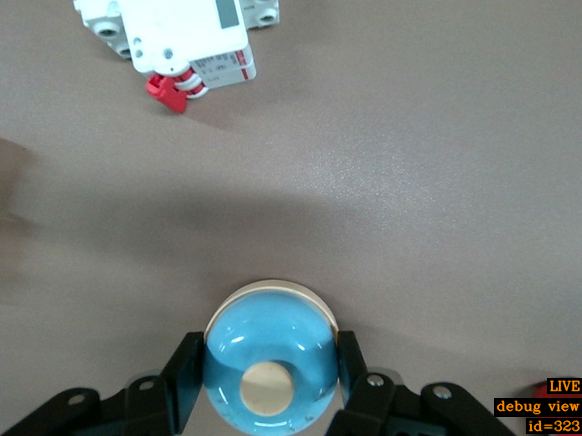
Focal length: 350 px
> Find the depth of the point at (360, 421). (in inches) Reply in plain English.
Along the camera's viewing axis, the point at (360, 421) is 3.4 inches out.
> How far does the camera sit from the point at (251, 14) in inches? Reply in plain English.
The point at (251, 14) has a depth from the camera of 6.1 inches.
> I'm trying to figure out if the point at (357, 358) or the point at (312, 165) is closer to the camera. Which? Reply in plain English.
Comparing the point at (357, 358) and the point at (312, 165), the smaller distance from the camera belongs to the point at (357, 358).
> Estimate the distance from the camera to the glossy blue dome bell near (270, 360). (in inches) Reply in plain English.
The glossy blue dome bell near (270, 360) has a depth from the camera of 5.1 inches.
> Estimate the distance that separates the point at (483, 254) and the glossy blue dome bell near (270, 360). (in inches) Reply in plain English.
The estimated distance from the glossy blue dome bell near (270, 360) to the point at (483, 254) is 4.4 inches.
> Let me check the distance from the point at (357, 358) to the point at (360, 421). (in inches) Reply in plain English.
The actual distance between the point at (357, 358) and the point at (360, 421) is close to 1.7 inches.
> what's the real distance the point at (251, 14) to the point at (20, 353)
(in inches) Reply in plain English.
distance from the point at (251, 14) to the point at (20, 353) is roughly 7.7 inches
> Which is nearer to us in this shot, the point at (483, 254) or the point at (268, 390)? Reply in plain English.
Checking the point at (483, 254) against the point at (268, 390), the one with less depth is the point at (268, 390).
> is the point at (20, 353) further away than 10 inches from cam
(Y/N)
N
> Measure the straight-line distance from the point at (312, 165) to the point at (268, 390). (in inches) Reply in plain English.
As the crow flies, the point at (312, 165) to the point at (268, 390) is 3.8 inches.
